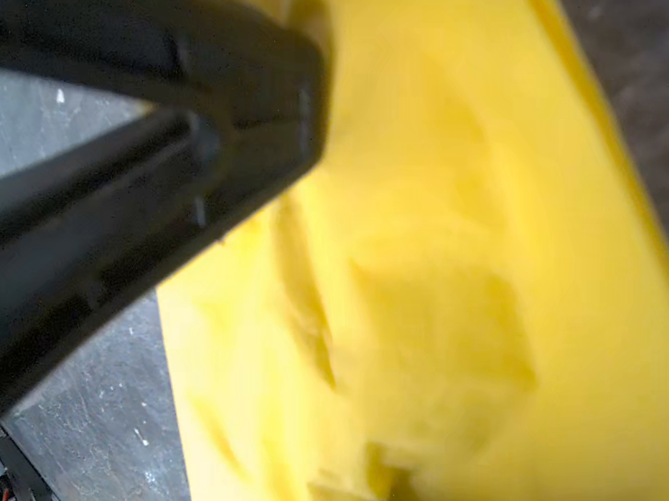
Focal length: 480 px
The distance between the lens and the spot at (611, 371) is 2 inches.
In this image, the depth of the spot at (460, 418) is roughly 3 inches.
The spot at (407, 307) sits 3 inches from the camera.
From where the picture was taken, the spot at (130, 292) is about 2 inches away.
